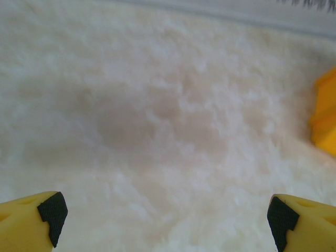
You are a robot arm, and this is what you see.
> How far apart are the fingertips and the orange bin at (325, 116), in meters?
0.30 m
